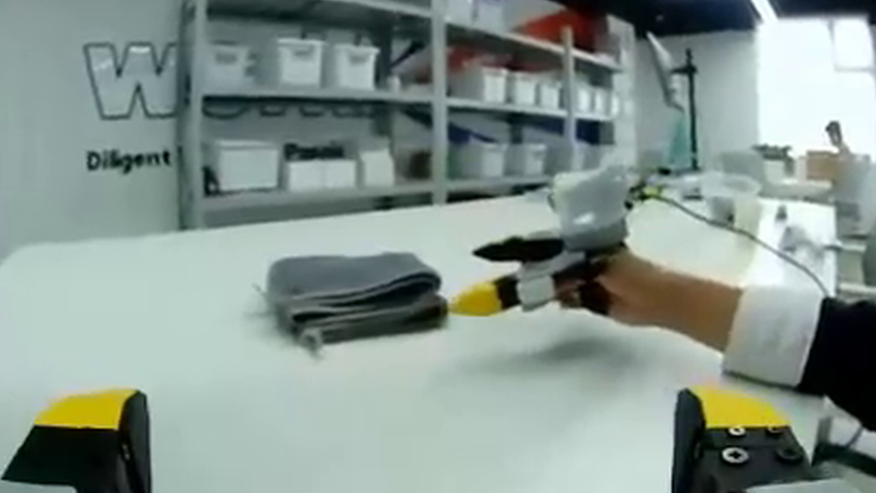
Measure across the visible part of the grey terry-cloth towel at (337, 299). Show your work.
True size ~ 18.0 cm
Opposite edges: (270, 301), (440, 296)
Apparent size = sqrt((440 - 270)**2 + (301 - 296)**2) = 170 px
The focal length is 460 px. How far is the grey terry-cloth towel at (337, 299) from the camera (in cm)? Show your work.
Depth = focal length * true size / apparent size = 460 * 18.0 / 170 = 48.7 cm
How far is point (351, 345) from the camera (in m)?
0.442
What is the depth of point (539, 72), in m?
4.266
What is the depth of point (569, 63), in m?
3.662
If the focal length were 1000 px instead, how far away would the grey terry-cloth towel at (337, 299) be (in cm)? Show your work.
Depth = focal length * true size / apparent size = 1000 * 18.0 / 170 = 105.9 cm
